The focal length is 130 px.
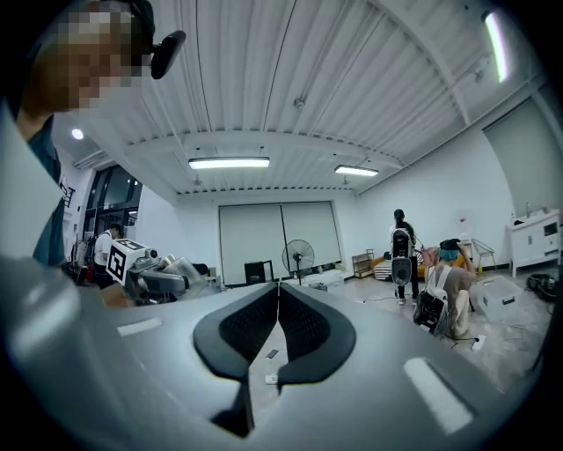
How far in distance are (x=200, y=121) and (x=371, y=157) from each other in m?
3.036

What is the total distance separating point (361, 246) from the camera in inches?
162.22

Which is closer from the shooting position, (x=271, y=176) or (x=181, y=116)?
(x=181, y=116)

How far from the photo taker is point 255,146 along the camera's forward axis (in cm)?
200.8

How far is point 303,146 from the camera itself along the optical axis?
73.36 inches

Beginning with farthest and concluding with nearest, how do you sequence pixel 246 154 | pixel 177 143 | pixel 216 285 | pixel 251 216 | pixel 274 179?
pixel 251 216
pixel 274 179
pixel 216 285
pixel 246 154
pixel 177 143

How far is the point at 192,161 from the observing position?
1.560 metres

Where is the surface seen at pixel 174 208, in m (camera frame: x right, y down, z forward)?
(-2.956, -0.436, 3.121)

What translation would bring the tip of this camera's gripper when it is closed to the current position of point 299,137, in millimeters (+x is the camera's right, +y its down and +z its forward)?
(285, -1379, 1738)

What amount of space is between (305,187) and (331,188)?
3.348ft

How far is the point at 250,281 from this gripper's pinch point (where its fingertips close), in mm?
3048

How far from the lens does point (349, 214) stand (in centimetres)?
428.4

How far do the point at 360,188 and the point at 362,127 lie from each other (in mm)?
2838

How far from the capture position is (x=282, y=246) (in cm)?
374.0

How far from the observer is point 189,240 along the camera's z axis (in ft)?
10.205

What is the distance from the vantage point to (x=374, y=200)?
3799mm

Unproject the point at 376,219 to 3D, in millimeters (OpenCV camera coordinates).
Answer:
(3047, -138, 3790)

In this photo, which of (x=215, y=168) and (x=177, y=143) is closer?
(x=177, y=143)

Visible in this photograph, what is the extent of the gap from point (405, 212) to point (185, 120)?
493.6 cm

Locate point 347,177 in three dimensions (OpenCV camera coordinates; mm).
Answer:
(1864, -1323, 3472)

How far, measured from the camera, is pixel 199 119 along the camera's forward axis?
1.291m

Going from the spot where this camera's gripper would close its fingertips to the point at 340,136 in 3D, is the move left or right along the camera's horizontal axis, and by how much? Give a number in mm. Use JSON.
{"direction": "right", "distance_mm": 1011}

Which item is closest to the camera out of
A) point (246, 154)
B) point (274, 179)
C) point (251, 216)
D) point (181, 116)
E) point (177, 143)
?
point (181, 116)

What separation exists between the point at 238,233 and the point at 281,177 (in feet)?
6.151

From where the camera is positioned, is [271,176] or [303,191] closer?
[271,176]

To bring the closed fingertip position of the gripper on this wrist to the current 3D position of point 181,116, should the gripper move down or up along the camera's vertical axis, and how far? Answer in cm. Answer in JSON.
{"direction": "up", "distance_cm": 139.1}

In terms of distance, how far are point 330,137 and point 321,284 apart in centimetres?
322.8
